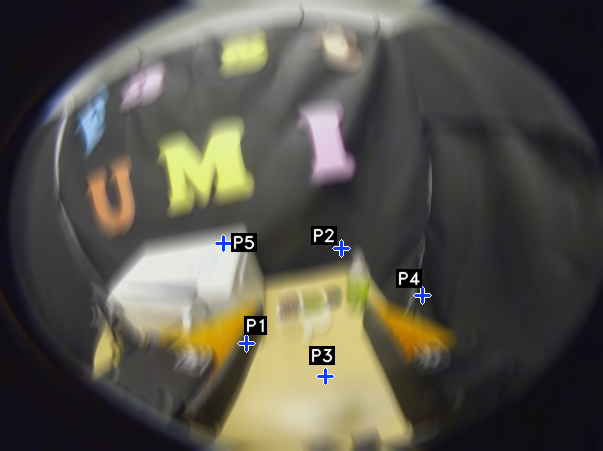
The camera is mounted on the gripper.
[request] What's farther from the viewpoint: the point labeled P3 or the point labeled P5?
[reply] the point labeled P5
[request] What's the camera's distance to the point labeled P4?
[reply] about 95.2 cm
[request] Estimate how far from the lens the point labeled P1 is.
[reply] about 9.4 cm
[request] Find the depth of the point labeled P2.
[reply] about 83.6 cm
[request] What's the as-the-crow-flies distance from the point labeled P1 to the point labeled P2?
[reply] about 77.0 cm
